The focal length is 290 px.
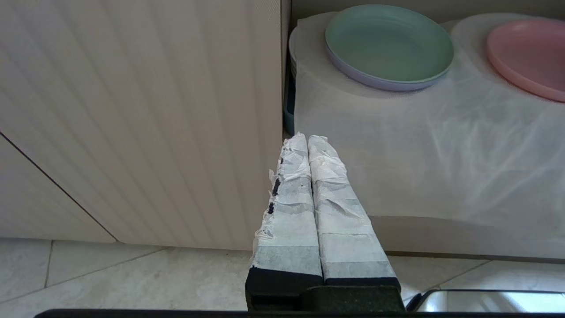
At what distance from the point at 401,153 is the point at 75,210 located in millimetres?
604

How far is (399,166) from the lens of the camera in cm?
42.0

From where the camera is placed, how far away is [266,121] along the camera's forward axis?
349 millimetres

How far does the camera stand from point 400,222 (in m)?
0.576

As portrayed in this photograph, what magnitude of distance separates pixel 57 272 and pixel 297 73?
0.769 m

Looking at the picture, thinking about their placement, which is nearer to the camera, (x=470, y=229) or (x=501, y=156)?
(x=501, y=156)

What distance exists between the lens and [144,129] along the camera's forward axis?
1.214 feet

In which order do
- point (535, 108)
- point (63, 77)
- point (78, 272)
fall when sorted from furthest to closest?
point (78, 272)
point (535, 108)
point (63, 77)

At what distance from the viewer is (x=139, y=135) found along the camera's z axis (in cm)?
38.0

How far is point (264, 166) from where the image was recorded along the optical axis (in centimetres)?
42.0

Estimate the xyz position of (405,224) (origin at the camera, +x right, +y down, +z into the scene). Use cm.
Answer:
(24.7, 12.7, 57.9)

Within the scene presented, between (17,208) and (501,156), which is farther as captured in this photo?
(17,208)

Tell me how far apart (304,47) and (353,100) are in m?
0.128

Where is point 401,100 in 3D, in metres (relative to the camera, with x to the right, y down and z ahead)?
(0.160, -0.082, 0.388)

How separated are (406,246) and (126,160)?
609 millimetres

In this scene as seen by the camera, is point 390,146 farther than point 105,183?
No

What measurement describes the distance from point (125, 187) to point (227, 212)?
0.581 feet

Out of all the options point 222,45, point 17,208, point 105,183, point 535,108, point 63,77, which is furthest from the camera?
point 17,208

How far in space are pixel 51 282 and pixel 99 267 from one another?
10.9 centimetres

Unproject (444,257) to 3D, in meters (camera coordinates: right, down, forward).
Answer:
(0.412, 0.247, 0.731)

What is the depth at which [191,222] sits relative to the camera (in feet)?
1.882

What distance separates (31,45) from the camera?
0.933 feet

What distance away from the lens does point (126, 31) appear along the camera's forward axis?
0.876 feet
